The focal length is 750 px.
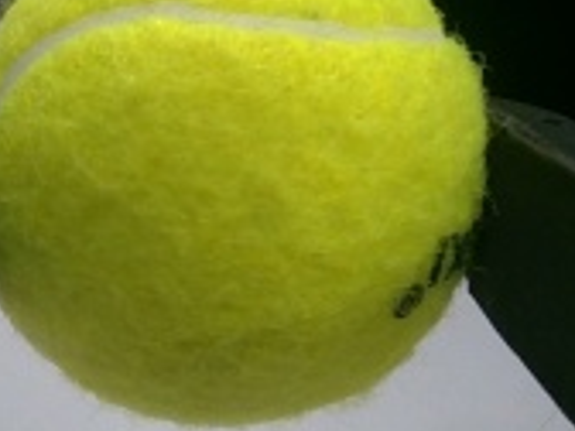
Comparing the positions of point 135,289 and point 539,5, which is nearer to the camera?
point 135,289

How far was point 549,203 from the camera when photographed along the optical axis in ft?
0.316

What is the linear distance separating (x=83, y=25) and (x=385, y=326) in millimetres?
52

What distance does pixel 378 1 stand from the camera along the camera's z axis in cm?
9.0

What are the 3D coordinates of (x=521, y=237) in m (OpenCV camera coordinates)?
(0.030, 0.003, 0.102)

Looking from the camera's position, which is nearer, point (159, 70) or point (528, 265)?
point (159, 70)

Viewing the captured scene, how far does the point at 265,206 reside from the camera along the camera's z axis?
0.272 feet

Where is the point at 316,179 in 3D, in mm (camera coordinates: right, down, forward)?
(3, -4, 84)

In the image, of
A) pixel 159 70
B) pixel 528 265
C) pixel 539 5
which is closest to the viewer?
pixel 159 70

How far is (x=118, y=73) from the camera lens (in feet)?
0.262

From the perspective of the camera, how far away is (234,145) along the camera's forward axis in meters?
0.081

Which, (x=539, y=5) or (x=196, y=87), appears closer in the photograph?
(x=196, y=87)

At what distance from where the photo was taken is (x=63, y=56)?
8.2cm

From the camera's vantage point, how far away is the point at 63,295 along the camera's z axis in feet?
0.293

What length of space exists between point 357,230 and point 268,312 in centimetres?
1.4

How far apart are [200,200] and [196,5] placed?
0.022 metres

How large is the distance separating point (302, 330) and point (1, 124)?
0.144ft

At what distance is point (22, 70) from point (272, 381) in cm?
4.9

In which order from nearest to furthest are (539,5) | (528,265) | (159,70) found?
(159,70) → (528,265) → (539,5)

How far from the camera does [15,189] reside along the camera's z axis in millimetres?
87

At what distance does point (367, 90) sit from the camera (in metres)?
0.085

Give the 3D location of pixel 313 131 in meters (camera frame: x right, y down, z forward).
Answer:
(0.003, -0.009, 0.083)
